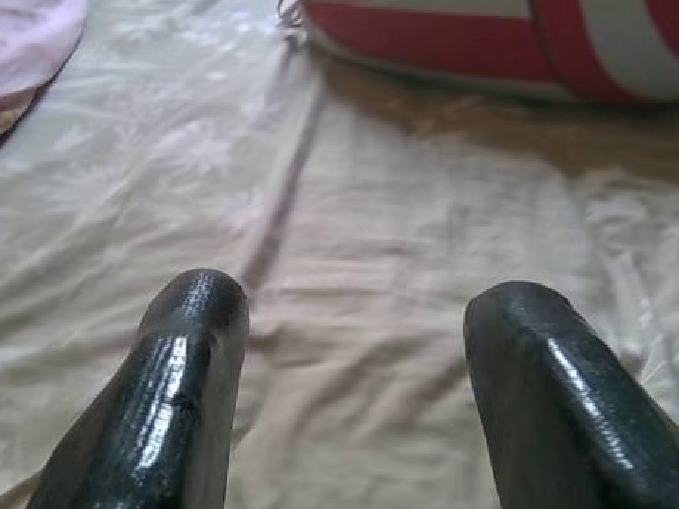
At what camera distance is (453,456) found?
0.339 m

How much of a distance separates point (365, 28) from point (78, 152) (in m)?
0.338

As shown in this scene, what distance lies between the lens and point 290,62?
0.717 meters

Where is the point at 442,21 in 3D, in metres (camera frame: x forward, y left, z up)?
(0.639, -0.107, 0.246)

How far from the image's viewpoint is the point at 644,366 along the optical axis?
0.410 metres

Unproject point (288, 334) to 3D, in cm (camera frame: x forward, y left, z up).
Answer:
(39.3, 3.5, -5.3)

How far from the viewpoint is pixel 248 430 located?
1.103 ft

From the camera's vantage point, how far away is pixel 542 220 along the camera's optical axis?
1.762 ft

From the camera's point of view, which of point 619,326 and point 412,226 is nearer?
point 619,326

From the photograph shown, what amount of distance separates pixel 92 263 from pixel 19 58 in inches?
10.95

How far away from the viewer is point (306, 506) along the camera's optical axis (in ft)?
1.005

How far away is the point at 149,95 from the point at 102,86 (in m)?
0.053

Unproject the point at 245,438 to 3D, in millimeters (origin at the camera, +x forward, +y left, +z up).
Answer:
(332, 54, -105)

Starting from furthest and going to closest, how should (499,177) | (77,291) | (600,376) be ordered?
1. (499,177)
2. (77,291)
3. (600,376)

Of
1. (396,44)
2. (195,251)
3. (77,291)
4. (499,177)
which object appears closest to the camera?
(77,291)

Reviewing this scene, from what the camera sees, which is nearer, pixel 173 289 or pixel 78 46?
pixel 173 289

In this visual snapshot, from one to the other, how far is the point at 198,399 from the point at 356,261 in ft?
1.299

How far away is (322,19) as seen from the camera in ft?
2.283

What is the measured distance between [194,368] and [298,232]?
413 millimetres

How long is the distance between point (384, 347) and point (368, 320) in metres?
0.026

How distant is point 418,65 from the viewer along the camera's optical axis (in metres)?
0.685

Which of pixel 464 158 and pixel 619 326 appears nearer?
pixel 619 326

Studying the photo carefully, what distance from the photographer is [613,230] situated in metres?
0.539
